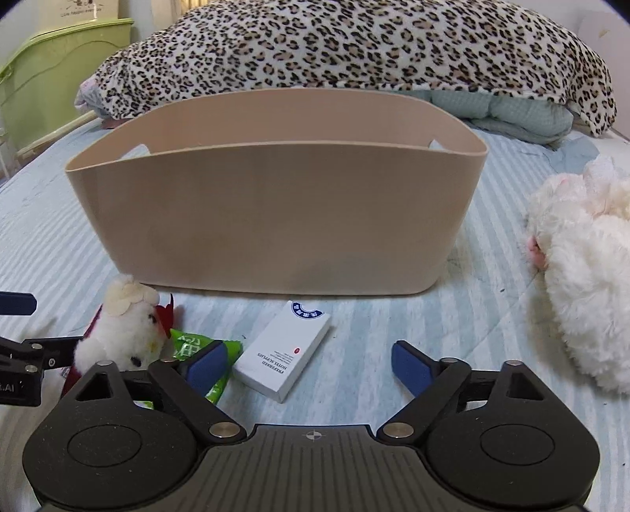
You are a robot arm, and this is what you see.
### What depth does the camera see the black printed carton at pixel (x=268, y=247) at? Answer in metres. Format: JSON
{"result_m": null}

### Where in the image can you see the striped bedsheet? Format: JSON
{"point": [393, 315]}

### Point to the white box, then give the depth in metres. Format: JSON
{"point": [287, 350], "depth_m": 0.160}

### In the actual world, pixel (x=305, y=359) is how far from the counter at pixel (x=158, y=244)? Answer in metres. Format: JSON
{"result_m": null}

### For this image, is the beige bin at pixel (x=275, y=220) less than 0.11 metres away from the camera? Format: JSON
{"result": false}

